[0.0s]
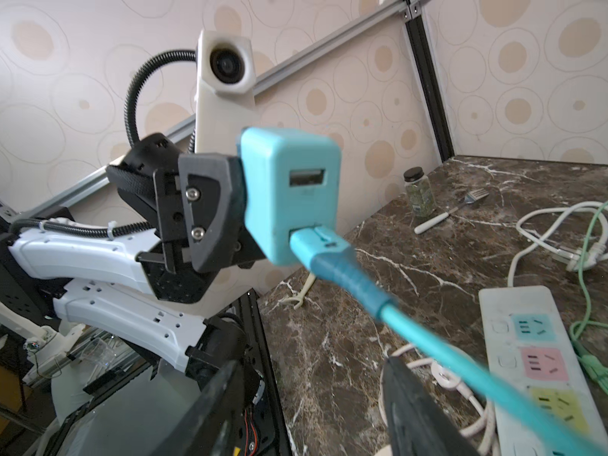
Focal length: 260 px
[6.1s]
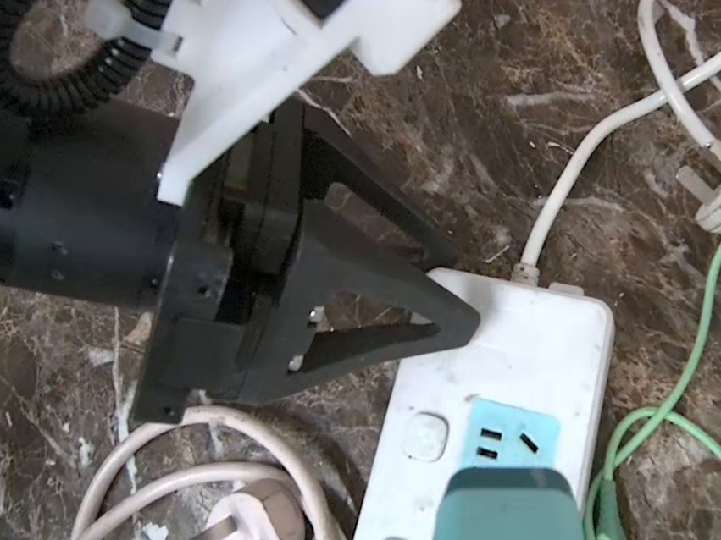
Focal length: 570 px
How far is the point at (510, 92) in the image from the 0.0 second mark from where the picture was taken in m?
around 0.562 meters
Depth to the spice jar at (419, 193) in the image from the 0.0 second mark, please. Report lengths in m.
around 0.570 meters
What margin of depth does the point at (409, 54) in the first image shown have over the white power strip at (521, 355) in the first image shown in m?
around 0.423 meters
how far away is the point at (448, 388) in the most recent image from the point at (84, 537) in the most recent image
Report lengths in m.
around 0.167 meters
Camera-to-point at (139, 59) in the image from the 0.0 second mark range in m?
around 0.532 meters
